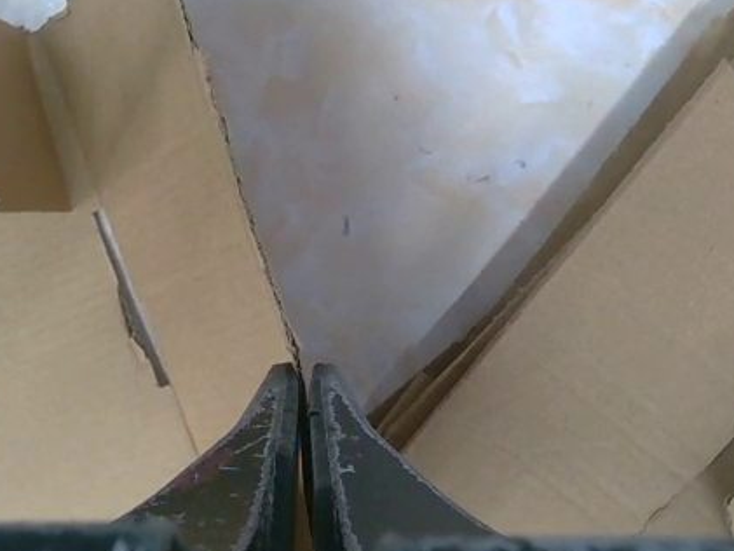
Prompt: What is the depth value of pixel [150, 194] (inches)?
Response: about 9.0in

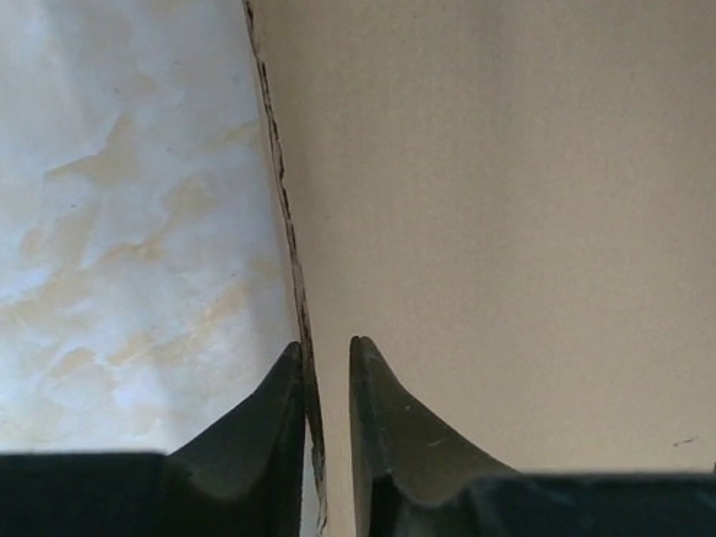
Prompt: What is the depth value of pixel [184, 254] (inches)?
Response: about 7.3in

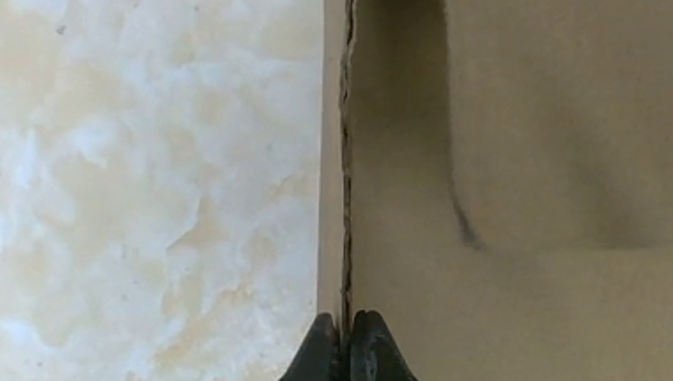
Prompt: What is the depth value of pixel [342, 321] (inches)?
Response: about 5.2in

